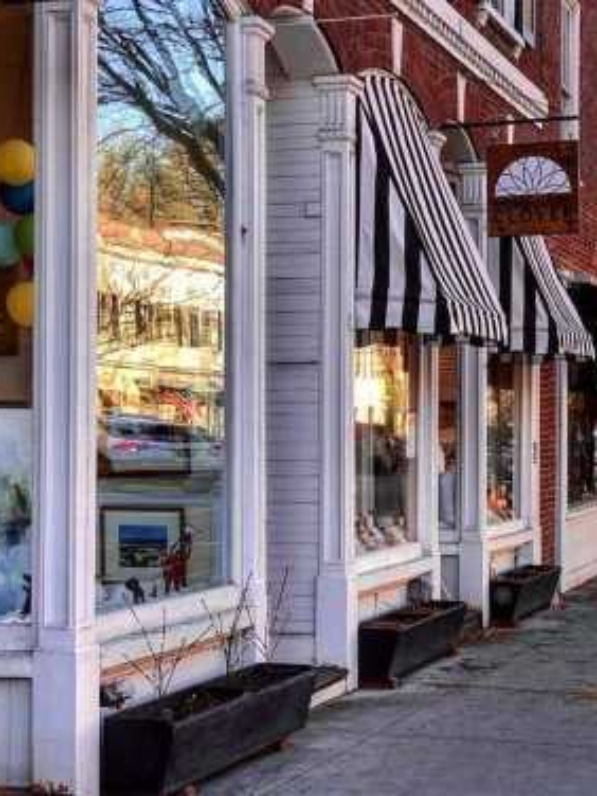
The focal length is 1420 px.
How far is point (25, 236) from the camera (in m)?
6.625
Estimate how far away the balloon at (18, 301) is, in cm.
662.1
